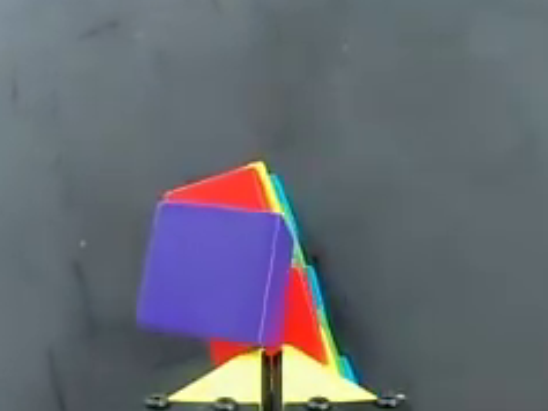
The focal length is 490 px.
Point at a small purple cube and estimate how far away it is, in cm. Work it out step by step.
Pixel: (218, 262)
Endpoints: (206, 338), (225, 208)
Size in pixels = √((225 - 206)² + (338 - 208)²) = 131 px
Actual size ≈ 3.0 cm
Distance = focal length · actual size / size in pixels = 490 · 3.0 / 131 = 11.2 cm
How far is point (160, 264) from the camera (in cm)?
10.9
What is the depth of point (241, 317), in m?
0.10
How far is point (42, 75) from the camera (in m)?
0.33
